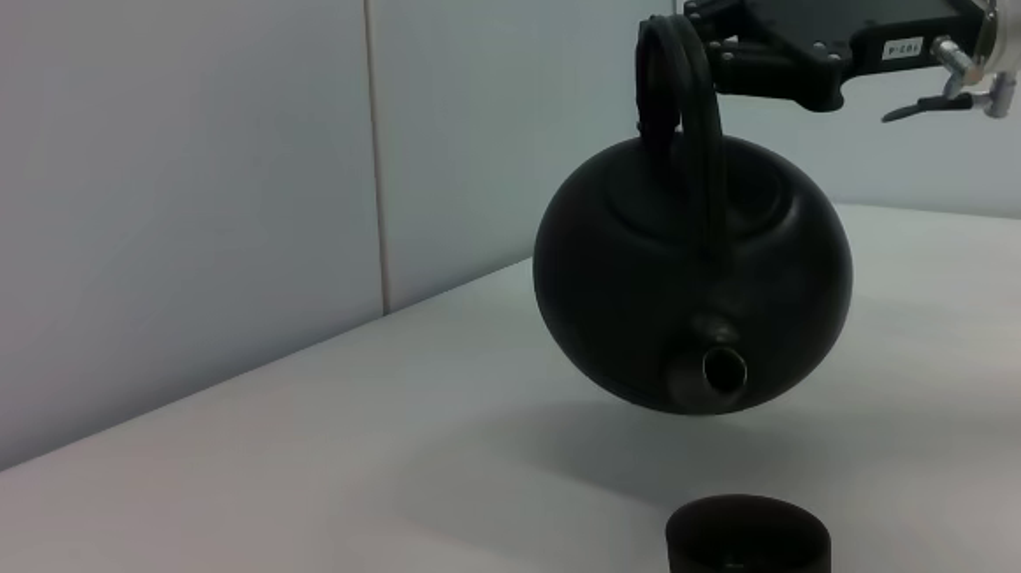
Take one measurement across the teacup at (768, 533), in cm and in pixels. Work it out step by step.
Actual size ≈ 5.1 cm
Endpoints: (666, 533), (828, 533)
Apparent size = 828 - 666 = 162 px
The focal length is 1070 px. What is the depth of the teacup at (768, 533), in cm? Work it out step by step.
Distance from the camera = focal length · actual size / apparent size = 1070 · 5.1 / 162 = 33.7 cm
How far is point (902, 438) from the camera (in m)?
0.47
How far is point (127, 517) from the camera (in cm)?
43.7
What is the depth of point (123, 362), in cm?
53.7
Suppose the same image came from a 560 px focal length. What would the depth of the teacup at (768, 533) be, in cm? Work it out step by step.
Distance from the camera = focal length · actual size / apparent size = 560 · 5.1 / 162 = 17.6 cm
